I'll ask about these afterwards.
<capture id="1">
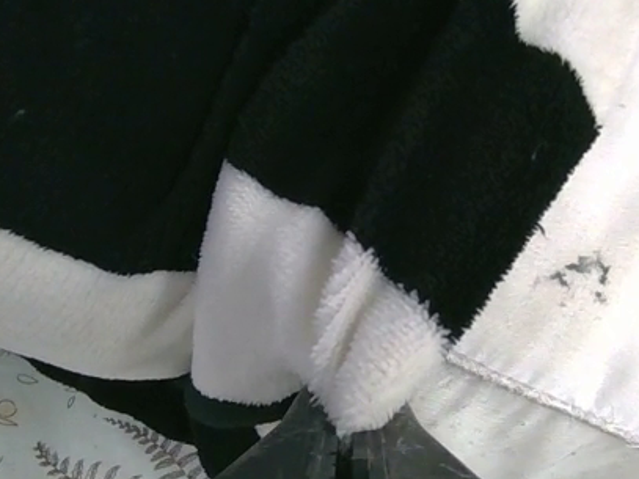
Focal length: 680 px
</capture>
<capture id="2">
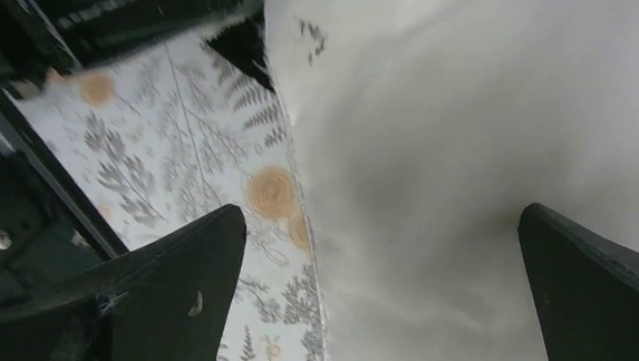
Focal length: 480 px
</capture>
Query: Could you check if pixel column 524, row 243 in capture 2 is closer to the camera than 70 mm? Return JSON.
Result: {"estimate": false}
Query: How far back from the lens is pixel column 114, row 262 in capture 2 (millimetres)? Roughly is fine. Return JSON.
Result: {"estimate_mm": 105}
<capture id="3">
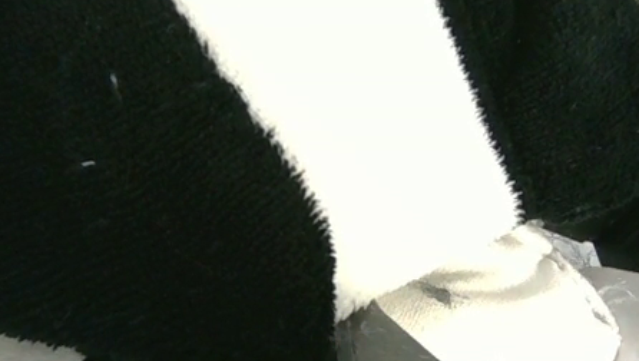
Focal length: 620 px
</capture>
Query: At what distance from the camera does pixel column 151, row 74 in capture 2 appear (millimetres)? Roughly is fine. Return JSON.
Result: {"estimate_mm": 411}
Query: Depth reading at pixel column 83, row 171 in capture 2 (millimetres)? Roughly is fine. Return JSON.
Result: {"estimate_mm": 417}
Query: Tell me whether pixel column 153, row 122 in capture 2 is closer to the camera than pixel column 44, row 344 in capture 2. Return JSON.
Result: {"estimate": false}
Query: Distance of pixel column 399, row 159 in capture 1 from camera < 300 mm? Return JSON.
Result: {"estimate": true}
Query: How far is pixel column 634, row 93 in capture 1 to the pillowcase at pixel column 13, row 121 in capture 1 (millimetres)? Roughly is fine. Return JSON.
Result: {"estimate_mm": 143}
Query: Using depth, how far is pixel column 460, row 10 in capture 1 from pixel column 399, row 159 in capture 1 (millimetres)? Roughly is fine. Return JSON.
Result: {"estimate_mm": 37}
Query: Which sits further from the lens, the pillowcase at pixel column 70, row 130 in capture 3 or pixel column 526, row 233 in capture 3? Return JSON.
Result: {"estimate": "pixel column 526, row 233 in capture 3"}
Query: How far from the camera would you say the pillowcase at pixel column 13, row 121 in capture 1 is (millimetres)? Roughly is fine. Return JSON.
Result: {"estimate_mm": 123}
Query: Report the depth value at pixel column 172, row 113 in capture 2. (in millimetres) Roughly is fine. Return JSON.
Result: {"estimate_mm": 404}
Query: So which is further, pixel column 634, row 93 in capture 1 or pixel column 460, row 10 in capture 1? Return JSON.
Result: {"estimate": "pixel column 634, row 93 in capture 1"}
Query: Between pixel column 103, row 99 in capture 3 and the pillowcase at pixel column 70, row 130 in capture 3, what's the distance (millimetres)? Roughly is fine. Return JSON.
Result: {"estimate_mm": 6}
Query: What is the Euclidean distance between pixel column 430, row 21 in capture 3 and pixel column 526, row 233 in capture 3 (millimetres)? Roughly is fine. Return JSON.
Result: {"estimate_mm": 74}
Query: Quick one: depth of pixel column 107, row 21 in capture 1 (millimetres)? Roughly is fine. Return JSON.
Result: {"estimate_mm": 126}
